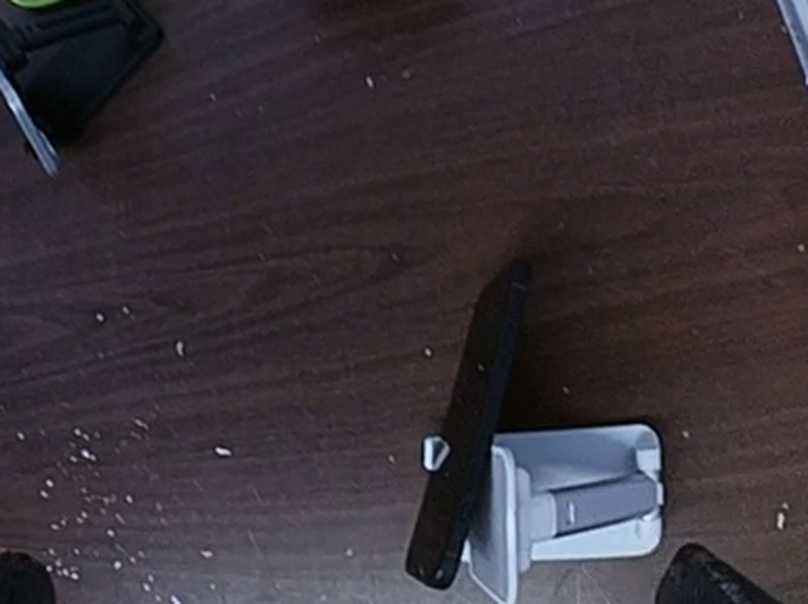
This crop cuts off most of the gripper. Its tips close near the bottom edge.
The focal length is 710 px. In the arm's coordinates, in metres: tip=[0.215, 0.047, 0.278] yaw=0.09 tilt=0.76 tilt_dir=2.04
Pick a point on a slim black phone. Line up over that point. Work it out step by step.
Slim black phone: pixel (454, 487)
Spot straight below the gripper: (507, 485)
Error right in the image ≈ -0.025 m
Error up in the image ≈ -0.003 m
Image right, in the arm's axes = (cos(yaw), sin(yaw)) = (cos(0.09), sin(0.09)) = (0.996, 0.090)
Image up, in the arm's axes = (-sin(yaw), cos(yaw)) = (-0.090, 0.996)
Move = error right × image right + error up × image up = -0.025 × (0.996, 0.090) + (-0.003) × (-0.090, 0.996) = (-0.025, -0.005) m
Goal = tip + move = (0.215, 0.047) + (-0.025, -0.005) = (0.190, 0.042) m
Length of the move = √((-0.025)² + (-0.005)²) = 0.025 m
Lined up already (within 0.02 m)? 0.025 ≥ 0.02, so no
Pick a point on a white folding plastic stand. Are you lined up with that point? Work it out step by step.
White folding plastic stand: pixel (571, 493)
Spot straight below the gripper: (507, 485)
Error right in the image ≈ 0.023 m
Error up in the image ≈ -0.009 m
Image right, in the arm's axes = (cos(yaw), sin(yaw)) = (cos(0.09), sin(0.09)) = (0.996, 0.090)
Image up, in the arm's axes = (-sin(yaw), cos(yaw)) = (-0.090, 0.996)
Move = error right × image right + error up × image up = 0.023 × (0.996, 0.090) + (-0.009) × (-0.090, 0.996) = (0.024, -0.007) m
Goal = tip + move = (0.215, 0.047) + (0.024, -0.007) = (0.239, 0.040) m
Length of the move = √(0.024² + (-0.007)²) = 0.025 m
Lined up (within 0.02 m)? 0.025 ≥ 0.02, so no
